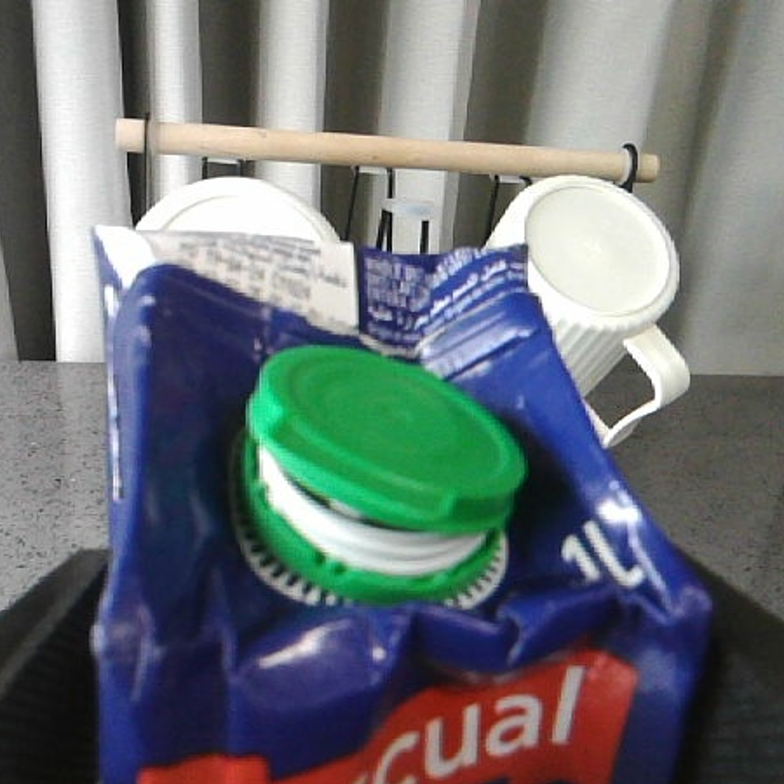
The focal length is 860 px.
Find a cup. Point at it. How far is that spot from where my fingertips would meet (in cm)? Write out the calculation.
Where the fingertips would meet: at (374, 627), depth ≈ 11.6 cm
Cup: at (605, 269), depth ≈ 34.6 cm
Forward = object depth - fingertip depth = 34.6 - 11.6 = 23.0 cm
Right of the fingertips ≈ 9.2 cm
Down from the fingertips ≈ -7.9 cm
Total distance = sqrt(forward^2 + right^2 + down^2) = sqrt(23.0^2 + 9.2^2 + (-7.9)^2) = 26.0 cm
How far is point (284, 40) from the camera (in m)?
0.503
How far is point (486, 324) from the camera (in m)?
0.118
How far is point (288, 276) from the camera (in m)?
0.121
